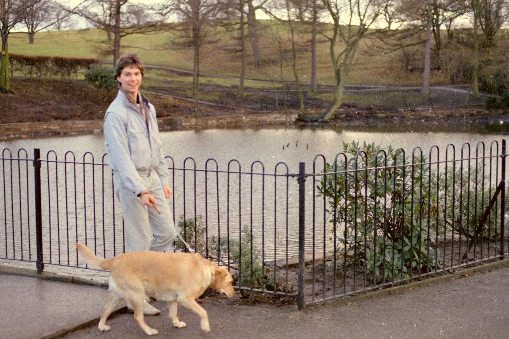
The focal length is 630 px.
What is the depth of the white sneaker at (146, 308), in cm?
524.6
